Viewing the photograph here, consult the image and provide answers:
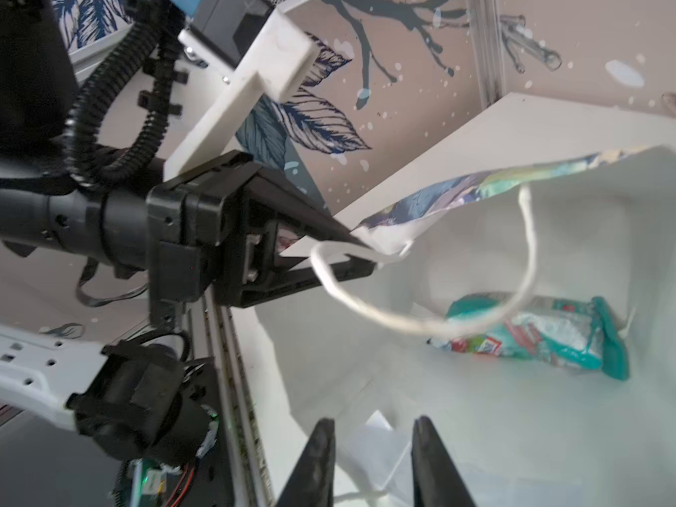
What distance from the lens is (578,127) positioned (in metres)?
0.524

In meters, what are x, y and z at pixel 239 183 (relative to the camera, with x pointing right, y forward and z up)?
(-0.047, 0.168, 0.032)

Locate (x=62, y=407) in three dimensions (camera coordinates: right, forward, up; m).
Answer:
(-0.234, 0.318, -0.122)

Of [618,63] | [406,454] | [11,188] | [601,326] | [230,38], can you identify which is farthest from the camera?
[618,63]

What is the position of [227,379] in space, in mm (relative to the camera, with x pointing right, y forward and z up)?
(-152, 498, -164)

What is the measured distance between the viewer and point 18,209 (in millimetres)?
174

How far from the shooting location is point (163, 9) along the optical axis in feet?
0.523

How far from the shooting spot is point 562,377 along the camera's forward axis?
11.26 inches

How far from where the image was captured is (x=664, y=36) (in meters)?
0.421

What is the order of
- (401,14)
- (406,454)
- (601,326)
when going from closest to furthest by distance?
(601,326) < (406,454) < (401,14)

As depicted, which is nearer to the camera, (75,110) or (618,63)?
(75,110)

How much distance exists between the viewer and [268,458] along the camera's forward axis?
38.8 cm

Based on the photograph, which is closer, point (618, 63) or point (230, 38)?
point (230, 38)

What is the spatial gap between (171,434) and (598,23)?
797mm

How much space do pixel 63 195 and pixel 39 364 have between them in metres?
0.242

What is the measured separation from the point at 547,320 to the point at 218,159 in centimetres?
28.6

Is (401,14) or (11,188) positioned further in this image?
(401,14)

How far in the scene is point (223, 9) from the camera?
0.144m

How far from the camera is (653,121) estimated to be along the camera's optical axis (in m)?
0.459

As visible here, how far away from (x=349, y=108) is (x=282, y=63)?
54.3 cm

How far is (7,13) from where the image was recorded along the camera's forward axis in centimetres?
13.1

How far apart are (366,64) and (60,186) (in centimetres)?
58.4

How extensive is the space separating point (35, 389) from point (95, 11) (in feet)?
1.477
